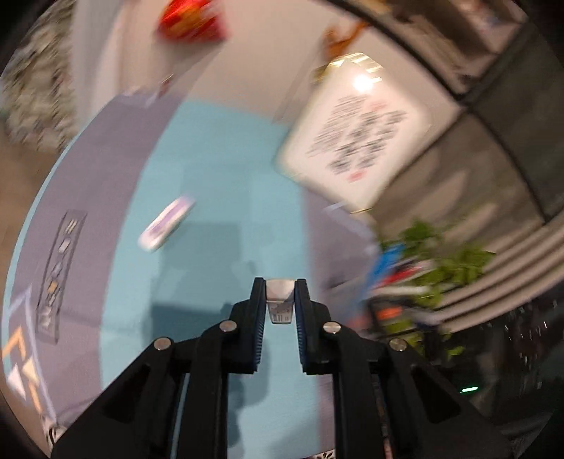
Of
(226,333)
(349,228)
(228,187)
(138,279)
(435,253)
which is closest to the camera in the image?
(226,333)

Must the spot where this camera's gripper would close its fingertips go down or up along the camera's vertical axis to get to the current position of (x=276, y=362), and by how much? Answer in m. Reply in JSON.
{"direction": "down", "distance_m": 0.117}

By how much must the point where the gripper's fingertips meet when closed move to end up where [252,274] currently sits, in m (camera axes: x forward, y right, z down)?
(0.129, -0.037, 0.019)

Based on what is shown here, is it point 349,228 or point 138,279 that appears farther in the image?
point 349,228

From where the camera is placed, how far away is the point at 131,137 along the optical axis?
0.880 feet

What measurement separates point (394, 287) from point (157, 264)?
27.6cm

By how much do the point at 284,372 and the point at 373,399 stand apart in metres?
0.211

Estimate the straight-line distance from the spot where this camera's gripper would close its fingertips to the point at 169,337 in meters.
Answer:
0.150

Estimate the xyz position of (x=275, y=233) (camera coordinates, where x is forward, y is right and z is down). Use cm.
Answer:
(30.1, -1.0, 0.4)

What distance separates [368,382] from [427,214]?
856mm

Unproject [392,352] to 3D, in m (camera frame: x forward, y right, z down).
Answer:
(0.059, 0.038, 0.042)

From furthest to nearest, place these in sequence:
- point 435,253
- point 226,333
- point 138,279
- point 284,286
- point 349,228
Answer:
point 435,253, point 349,228, point 138,279, point 284,286, point 226,333

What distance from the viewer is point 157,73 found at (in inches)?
17.30

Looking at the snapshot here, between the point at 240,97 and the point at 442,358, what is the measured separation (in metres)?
0.742

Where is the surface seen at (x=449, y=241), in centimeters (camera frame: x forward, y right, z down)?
(58.8, 57.7, 3.8)

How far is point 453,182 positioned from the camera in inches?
23.19

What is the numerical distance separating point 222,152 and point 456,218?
786 mm

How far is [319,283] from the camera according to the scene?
0.293 meters

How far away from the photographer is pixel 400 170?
0.818 metres

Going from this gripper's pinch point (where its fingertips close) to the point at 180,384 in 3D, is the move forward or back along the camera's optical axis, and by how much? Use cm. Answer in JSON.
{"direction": "back", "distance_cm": 7.5}

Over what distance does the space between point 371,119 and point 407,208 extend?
619 millimetres

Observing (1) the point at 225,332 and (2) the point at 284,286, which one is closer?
(1) the point at 225,332

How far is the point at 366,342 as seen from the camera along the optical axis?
7.0 centimetres

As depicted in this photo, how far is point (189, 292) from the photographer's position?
0.217 meters

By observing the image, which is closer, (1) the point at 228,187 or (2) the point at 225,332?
(2) the point at 225,332

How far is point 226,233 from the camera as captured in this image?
270 millimetres

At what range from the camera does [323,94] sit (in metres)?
0.296
